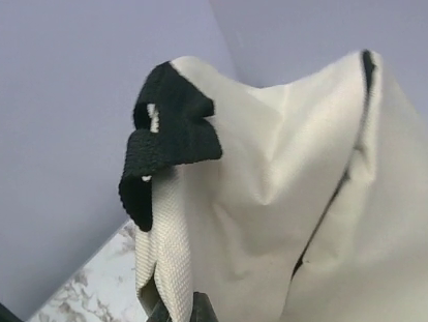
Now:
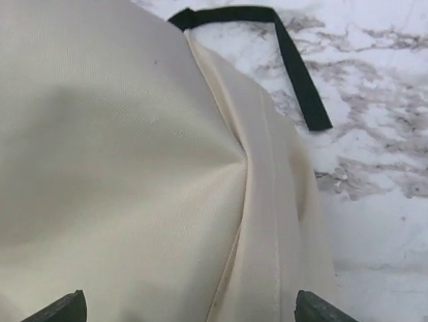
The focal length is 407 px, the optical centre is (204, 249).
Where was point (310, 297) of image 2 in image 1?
on the gripper
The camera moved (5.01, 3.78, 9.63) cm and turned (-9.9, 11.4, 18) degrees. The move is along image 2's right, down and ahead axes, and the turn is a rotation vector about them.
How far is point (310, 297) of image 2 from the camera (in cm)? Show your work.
Same point in image 1: it moves with the camera, so can't triangulate
Depth: about 13.5 cm
